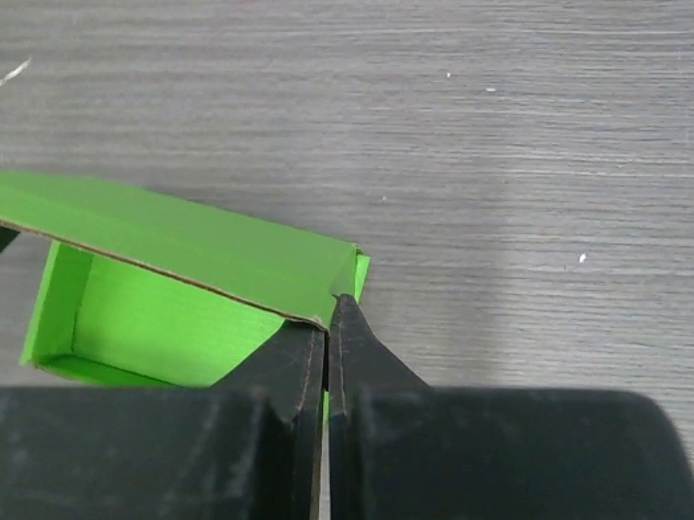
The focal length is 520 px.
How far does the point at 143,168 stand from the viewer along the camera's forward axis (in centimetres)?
25.7

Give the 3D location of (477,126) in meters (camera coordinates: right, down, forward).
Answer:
(0.062, -0.064, 0.246)

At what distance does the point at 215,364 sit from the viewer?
0.230m

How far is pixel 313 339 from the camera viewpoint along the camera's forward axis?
0.346 feet

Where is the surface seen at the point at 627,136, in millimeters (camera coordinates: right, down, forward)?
(130, -57, 239)

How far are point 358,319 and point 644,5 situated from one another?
9.34 inches

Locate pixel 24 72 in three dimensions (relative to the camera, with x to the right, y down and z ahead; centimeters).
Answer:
(-17.6, -10.2, 27.3)

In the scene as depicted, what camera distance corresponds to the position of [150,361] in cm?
23.4

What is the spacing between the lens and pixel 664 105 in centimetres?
24.1

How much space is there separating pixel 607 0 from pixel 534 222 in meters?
0.121

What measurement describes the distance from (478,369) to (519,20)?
0.171 m

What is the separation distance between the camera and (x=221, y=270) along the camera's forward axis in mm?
126

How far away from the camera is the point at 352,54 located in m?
0.258

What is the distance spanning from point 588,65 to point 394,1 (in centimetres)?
10.1

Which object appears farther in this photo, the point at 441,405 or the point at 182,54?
the point at 182,54

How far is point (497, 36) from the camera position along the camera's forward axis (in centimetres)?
25.4

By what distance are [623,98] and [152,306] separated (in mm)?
240

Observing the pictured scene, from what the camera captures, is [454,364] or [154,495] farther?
[454,364]

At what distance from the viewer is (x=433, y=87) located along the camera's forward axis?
25.2 centimetres

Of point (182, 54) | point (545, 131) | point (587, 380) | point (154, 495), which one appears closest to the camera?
point (154, 495)

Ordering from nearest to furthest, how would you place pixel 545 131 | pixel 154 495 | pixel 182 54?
pixel 154 495 → pixel 545 131 → pixel 182 54

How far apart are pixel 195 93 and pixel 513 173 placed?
16.3 centimetres

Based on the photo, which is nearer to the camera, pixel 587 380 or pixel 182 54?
pixel 587 380
